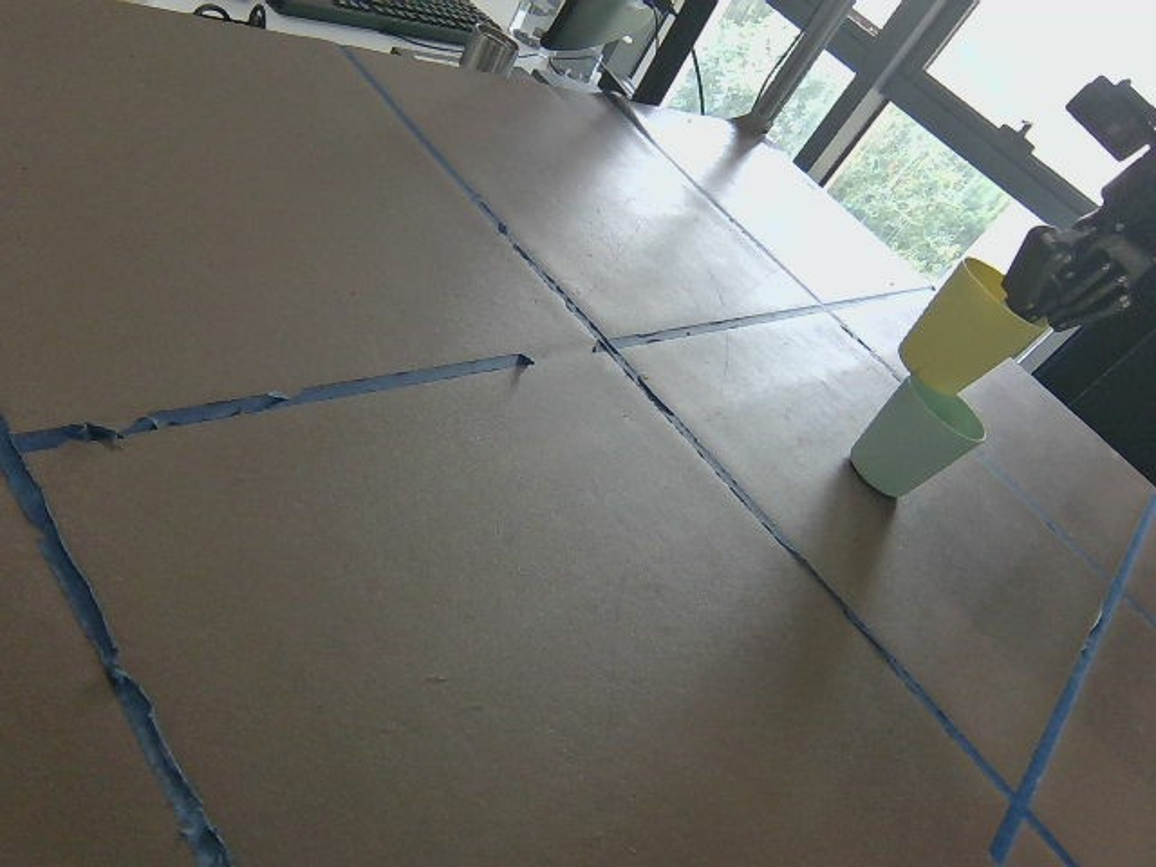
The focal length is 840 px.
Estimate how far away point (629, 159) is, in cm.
94.6
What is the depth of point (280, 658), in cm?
32.7
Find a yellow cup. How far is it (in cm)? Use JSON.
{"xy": [969, 329], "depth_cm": 59.4}
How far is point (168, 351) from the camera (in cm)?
40.8
